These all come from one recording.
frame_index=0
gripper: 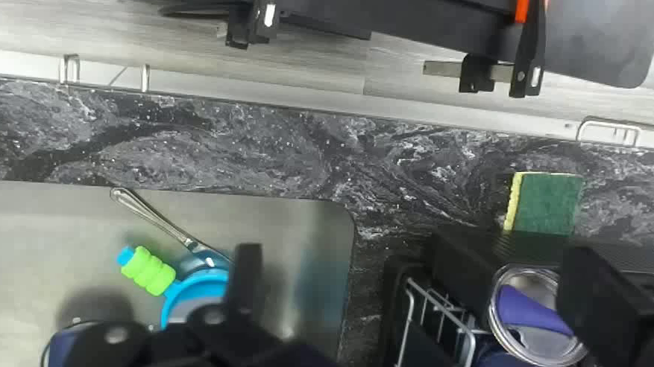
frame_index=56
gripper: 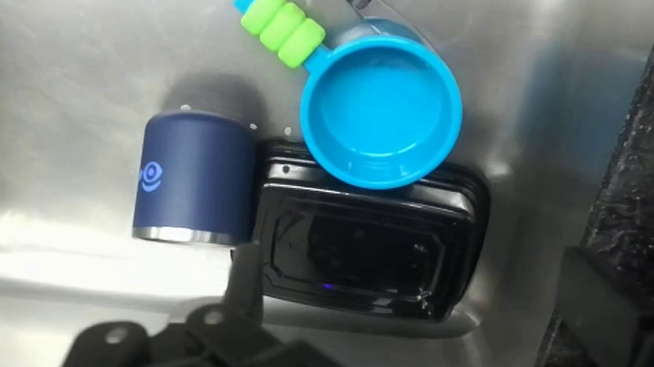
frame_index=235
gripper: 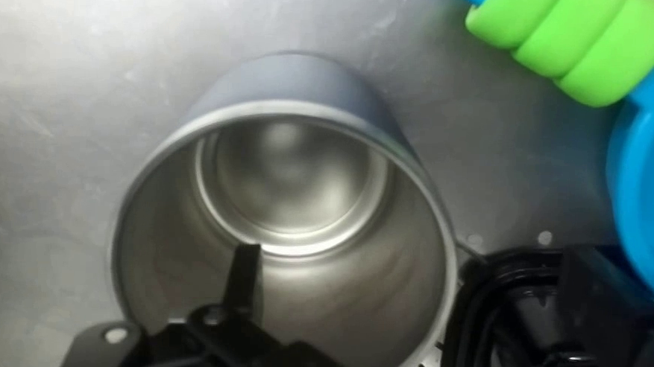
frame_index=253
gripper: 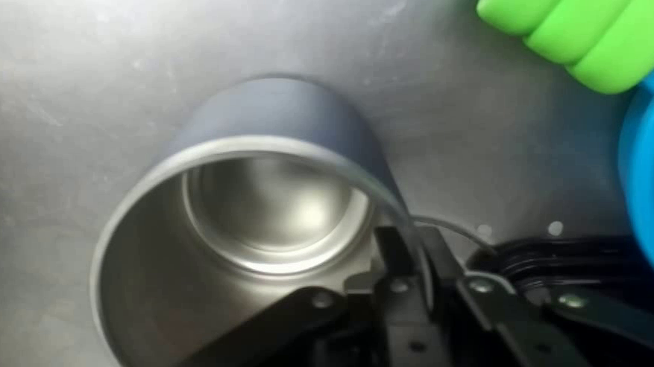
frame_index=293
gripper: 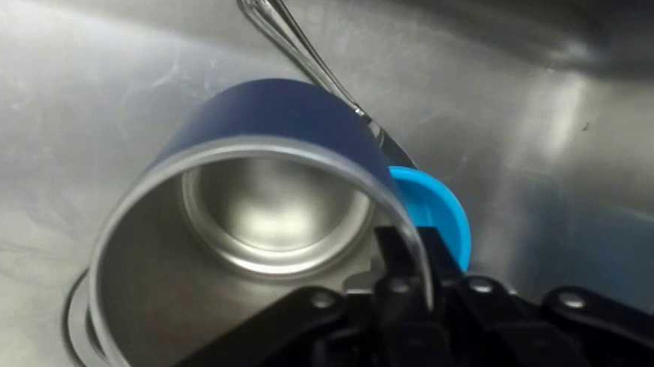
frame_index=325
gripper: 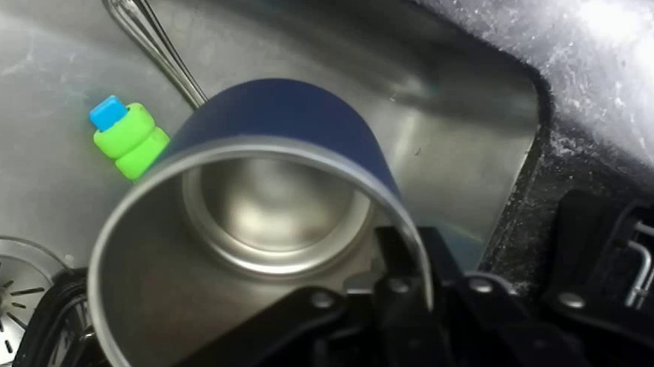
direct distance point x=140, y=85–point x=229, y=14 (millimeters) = 73
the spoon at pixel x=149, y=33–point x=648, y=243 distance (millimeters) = 321
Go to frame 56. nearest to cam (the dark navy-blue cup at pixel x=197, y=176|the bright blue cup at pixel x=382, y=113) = dark navy-blue cup
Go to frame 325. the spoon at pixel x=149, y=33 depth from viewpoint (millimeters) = 334
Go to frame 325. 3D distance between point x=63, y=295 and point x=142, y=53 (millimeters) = 161
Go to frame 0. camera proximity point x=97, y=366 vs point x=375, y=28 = point x=97, y=366
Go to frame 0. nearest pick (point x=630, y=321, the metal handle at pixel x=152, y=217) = point x=630, y=321
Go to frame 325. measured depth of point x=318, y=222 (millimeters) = 222
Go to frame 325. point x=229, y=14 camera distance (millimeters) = 356
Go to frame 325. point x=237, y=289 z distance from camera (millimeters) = 204
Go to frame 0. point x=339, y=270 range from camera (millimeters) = 619
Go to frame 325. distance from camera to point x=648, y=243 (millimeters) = 323
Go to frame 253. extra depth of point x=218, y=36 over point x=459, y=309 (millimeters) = 84
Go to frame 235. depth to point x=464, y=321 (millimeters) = 239
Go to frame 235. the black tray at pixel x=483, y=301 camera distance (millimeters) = 235
